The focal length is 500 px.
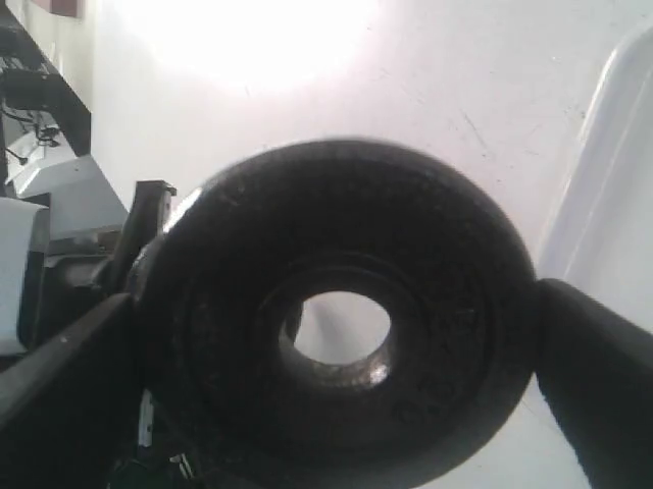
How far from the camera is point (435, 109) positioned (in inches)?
12.53

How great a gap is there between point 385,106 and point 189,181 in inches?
14.79

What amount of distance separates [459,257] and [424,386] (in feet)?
0.092

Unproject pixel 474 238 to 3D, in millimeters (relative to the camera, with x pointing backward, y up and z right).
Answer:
(-99, -3, 29)

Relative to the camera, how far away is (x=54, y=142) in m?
1.710

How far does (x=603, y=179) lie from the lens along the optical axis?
0.235 metres

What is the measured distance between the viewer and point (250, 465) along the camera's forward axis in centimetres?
10.3

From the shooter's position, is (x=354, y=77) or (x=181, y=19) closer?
(x=354, y=77)

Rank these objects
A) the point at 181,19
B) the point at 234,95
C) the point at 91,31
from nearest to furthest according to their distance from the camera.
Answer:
1. the point at 234,95
2. the point at 181,19
3. the point at 91,31

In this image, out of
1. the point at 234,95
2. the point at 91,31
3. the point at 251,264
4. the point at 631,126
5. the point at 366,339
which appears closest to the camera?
the point at 251,264

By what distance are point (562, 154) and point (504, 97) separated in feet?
0.158

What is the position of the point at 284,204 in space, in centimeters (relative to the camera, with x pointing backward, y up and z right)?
(-9.7, 0.4, -0.8)

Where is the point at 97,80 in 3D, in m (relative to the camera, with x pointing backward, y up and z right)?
(-1.042, 0.293, -0.468)

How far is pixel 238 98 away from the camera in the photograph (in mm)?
542

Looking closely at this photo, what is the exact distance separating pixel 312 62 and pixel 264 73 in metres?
0.084

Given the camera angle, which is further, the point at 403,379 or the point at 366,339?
the point at 366,339

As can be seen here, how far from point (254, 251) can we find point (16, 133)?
6.061 feet

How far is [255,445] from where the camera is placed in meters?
0.104

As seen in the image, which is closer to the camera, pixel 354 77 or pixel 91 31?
pixel 354 77

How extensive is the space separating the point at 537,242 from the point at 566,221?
2.0 cm

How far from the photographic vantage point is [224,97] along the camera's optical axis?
0.569 metres

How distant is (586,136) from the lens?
241 mm

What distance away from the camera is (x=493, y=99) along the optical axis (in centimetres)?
28.3
